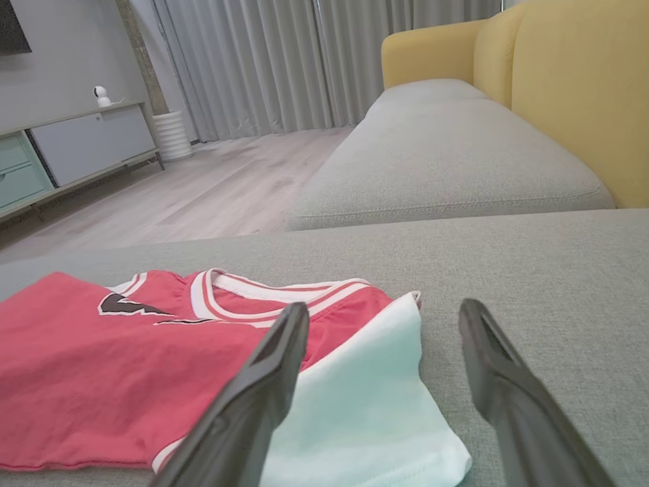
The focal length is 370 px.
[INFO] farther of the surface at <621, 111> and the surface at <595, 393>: The surface at <621, 111>
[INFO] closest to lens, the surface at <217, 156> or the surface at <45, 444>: The surface at <45, 444>
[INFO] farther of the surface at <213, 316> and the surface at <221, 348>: The surface at <213, 316>
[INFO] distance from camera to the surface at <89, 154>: 2476 millimeters
